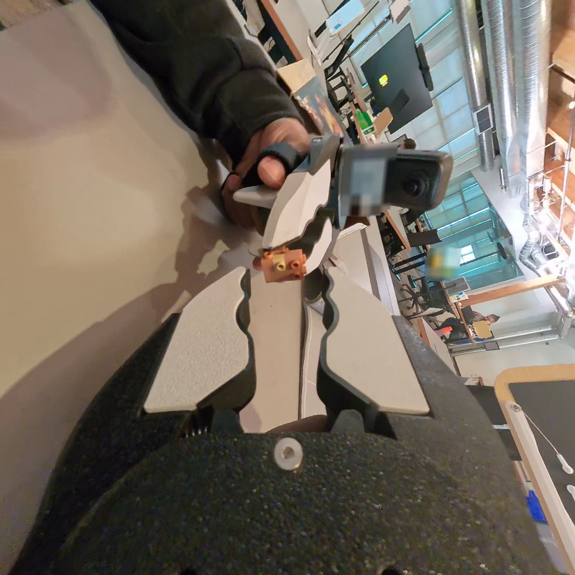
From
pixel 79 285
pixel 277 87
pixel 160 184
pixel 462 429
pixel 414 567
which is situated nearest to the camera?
pixel 414 567

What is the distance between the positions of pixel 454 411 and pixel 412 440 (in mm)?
16

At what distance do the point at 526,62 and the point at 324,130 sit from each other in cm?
539.4

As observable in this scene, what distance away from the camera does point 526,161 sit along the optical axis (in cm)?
455.3

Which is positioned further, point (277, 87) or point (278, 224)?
point (277, 87)

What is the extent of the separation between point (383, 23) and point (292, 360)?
585.1cm

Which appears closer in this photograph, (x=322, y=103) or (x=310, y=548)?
(x=310, y=548)

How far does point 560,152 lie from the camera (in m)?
4.193

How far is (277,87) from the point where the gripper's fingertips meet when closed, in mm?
199

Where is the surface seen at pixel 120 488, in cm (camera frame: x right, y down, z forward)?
(-3.1, 3.7, 4.4)

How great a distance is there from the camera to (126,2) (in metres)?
0.201

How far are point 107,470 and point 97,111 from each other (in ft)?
0.773

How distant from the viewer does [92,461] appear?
5.1 cm

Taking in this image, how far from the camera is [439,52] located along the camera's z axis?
4.934 meters

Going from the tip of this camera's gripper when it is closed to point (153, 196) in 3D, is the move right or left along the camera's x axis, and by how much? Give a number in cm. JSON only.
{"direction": "left", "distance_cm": 10.6}

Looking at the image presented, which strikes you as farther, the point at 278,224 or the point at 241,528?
the point at 278,224

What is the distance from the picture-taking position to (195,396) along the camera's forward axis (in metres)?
0.064

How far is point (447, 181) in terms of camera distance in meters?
0.195

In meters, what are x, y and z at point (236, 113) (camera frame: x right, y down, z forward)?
(-0.047, -0.162, 0.224)

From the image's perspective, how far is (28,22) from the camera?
0.531ft

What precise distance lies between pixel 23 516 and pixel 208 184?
9.81 inches

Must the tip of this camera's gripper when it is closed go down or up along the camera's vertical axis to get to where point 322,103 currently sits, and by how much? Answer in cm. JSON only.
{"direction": "up", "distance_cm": 33.7}

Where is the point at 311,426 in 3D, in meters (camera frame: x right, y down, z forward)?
(0.021, 0.121, 0.211)

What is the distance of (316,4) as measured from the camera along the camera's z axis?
4.182 meters

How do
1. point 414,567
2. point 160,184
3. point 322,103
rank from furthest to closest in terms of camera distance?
point 322,103 → point 160,184 → point 414,567

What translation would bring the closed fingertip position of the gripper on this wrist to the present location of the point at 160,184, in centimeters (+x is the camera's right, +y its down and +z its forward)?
(-10.5, -7.5, 5.5)

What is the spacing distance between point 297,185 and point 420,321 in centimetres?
182.0
